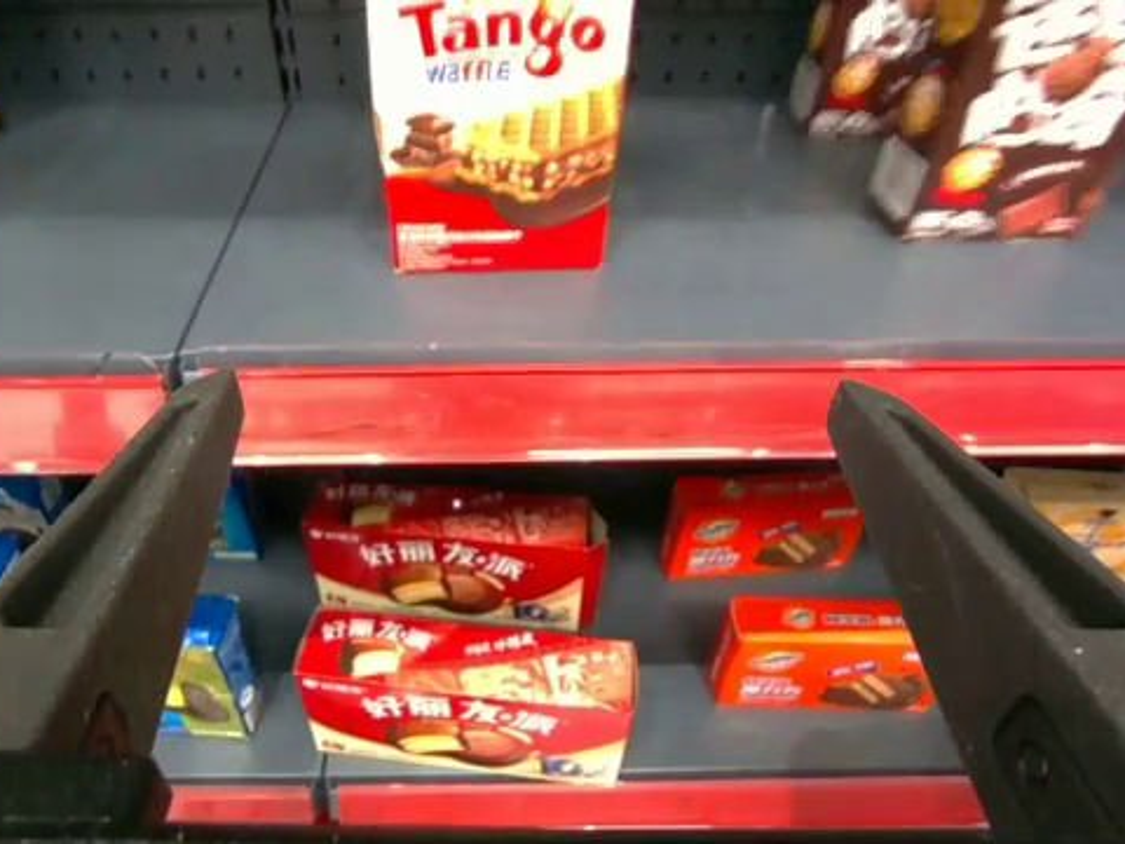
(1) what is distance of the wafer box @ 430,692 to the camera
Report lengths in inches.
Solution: It's about 20.6 inches away.
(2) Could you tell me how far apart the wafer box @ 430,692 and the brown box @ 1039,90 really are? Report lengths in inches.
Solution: Somewhere around 18.5 inches.
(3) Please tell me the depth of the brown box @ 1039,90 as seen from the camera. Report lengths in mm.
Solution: The depth is 331 millimetres.
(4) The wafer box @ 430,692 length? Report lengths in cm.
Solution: Estimated 23.1 centimetres.
